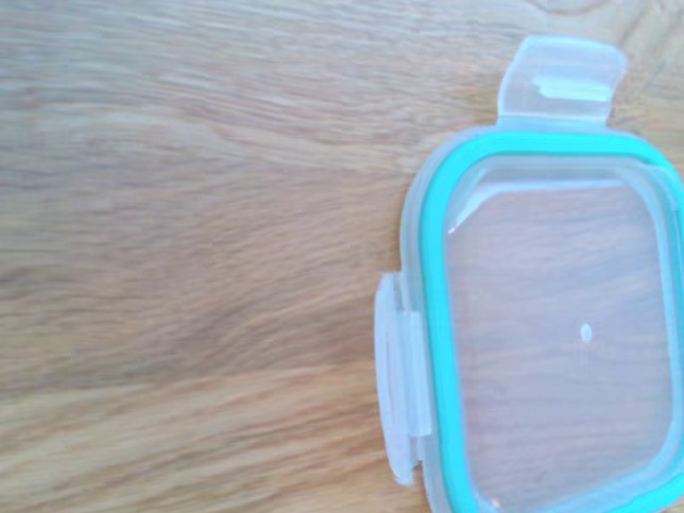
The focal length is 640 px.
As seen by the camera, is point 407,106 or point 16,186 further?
point 407,106

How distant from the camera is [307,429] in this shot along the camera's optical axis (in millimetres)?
158

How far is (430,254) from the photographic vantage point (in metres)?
0.172

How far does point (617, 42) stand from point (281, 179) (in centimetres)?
14.8

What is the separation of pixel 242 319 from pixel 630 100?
0.553ft

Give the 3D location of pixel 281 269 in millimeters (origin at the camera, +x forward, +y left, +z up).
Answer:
(158, 17, -2)

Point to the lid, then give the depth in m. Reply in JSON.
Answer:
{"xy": [545, 332], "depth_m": 0.204}

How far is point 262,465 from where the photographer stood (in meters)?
0.151

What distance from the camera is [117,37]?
143mm

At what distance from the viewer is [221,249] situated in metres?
0.150

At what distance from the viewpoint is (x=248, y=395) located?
0.150 metres

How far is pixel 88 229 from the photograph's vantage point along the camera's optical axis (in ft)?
0.444

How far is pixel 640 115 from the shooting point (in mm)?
238

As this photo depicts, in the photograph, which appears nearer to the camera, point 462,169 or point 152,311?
point 152,311

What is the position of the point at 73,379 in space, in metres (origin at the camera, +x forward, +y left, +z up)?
(0.131, 0.056, -0.024)

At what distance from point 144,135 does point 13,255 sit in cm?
3.8

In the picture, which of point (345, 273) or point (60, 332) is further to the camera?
point (345, 273)

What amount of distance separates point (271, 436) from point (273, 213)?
5.4 centimetres
